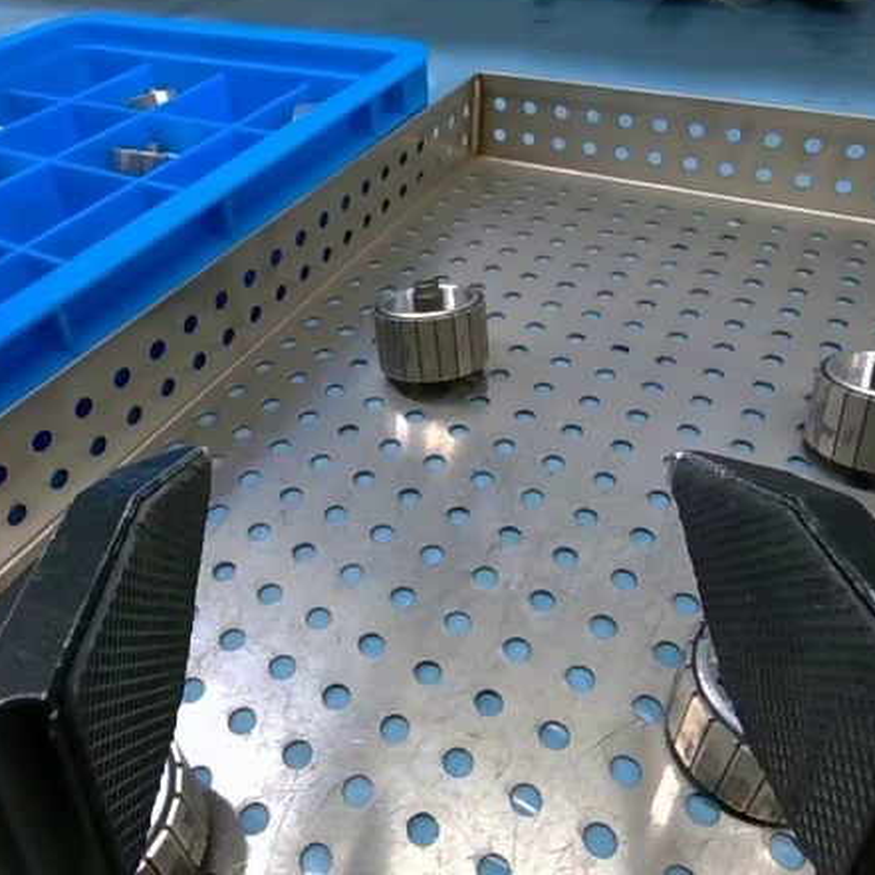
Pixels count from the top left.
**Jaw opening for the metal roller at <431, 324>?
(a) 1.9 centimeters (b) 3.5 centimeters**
(b)

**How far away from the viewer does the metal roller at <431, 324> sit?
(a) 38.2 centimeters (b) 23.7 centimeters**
(b)

